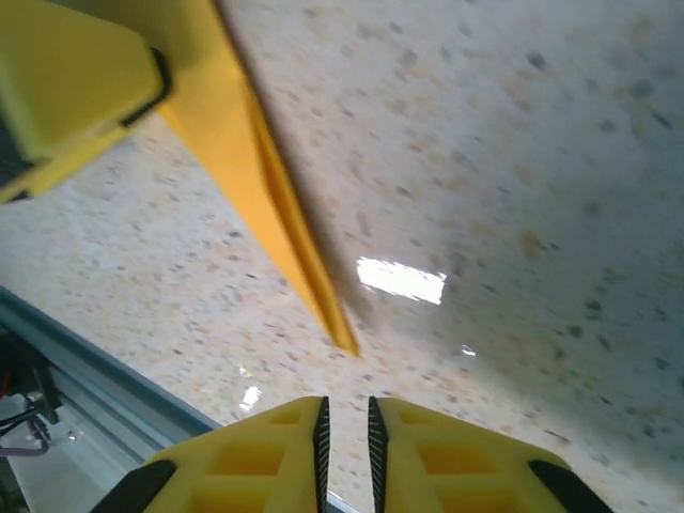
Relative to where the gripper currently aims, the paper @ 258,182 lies 0.026 meters left and 0.039 meters up.
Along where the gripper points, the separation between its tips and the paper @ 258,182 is 0.051 meters.
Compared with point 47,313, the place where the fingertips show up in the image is lower.
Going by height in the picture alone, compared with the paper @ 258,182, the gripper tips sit lower.
